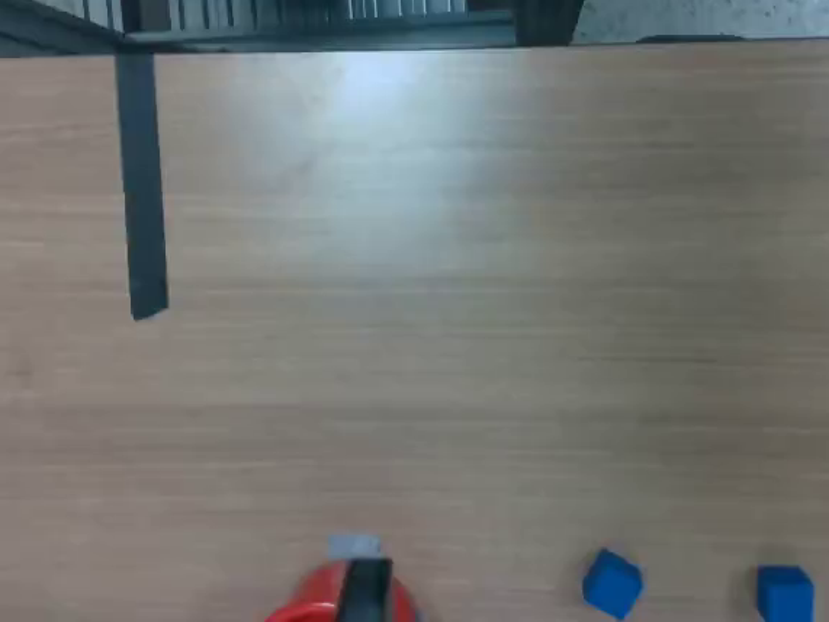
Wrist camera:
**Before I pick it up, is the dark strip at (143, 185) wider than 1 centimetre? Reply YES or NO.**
YES.

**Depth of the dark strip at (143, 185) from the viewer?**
Somewhere near 534 millimetres.

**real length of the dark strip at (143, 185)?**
I'd put the dark strip at (143, 185) at 157 millimetres.

